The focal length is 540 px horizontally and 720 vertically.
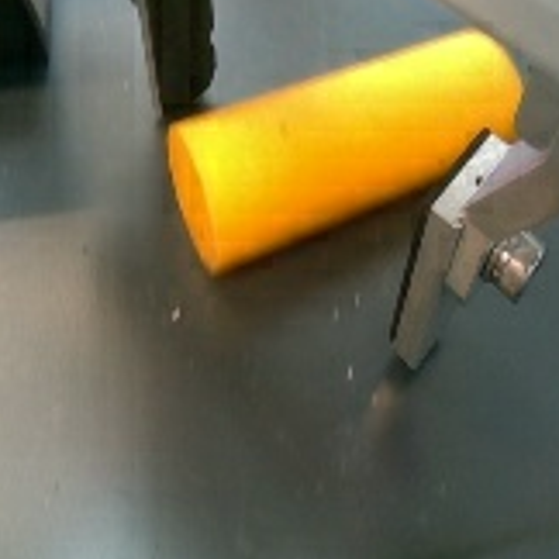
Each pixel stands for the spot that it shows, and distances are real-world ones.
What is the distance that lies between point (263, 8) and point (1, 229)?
0.115 meters

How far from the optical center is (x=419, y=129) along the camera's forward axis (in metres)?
0.146

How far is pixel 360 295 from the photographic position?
0.143 meters

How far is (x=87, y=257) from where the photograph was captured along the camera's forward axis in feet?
0.461

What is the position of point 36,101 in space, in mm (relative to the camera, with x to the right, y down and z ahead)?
(-77, -42, 168)

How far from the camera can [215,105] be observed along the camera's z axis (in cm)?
17.4

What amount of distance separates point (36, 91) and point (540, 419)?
6.38 inches

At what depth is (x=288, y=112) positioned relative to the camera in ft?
0.452

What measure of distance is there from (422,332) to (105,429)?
74 millimetres

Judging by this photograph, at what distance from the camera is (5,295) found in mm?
132

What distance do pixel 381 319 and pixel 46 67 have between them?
0.125 m

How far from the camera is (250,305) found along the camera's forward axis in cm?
13.8

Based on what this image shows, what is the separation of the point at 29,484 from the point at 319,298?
0.248 ft

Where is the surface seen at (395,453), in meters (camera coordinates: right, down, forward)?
(0.026, 0.030, 0.122)

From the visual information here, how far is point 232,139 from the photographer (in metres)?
0.131

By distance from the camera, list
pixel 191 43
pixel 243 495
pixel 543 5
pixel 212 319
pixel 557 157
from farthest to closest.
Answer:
pixel 191 43 → pixel 212 319 → pixel 243 495 → pixel 557 157 → pixel 543 5

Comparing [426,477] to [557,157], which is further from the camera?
[426,477]

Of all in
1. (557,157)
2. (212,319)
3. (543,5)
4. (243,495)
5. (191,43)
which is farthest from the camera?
(191,43)

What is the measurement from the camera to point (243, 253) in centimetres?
13.2

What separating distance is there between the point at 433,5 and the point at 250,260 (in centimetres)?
12.8

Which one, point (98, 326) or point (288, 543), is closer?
point (288, 543)

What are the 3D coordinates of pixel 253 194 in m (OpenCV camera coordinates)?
(-0.006, -0.015, 0.129)

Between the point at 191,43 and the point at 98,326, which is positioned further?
the point at 191,43
